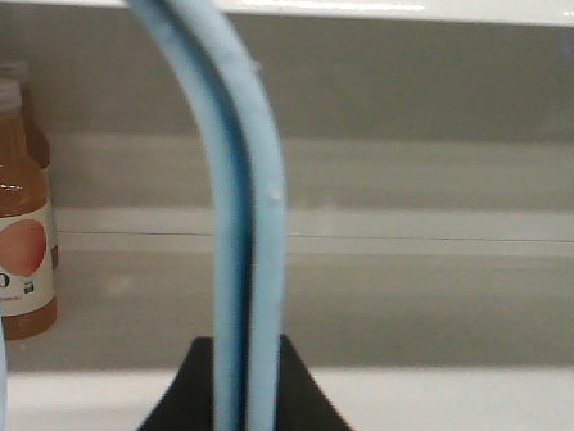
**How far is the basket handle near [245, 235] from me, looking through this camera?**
Maybe 8.8 cm.

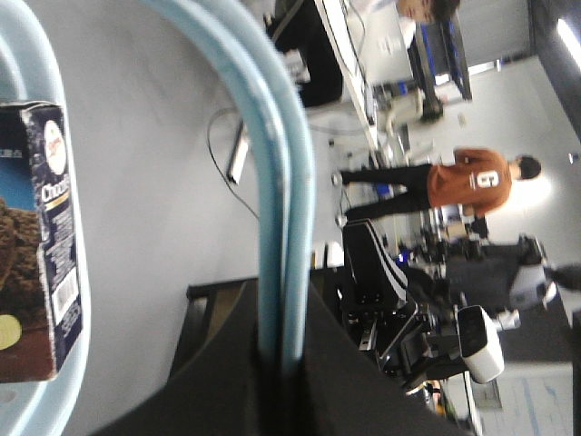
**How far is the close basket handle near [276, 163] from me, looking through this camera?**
Maybe 8.7 cm.

